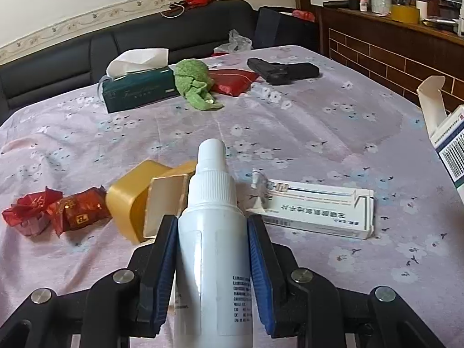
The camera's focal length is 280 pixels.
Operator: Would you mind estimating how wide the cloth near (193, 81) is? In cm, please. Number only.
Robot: 6
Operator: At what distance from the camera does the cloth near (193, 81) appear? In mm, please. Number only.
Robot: 491
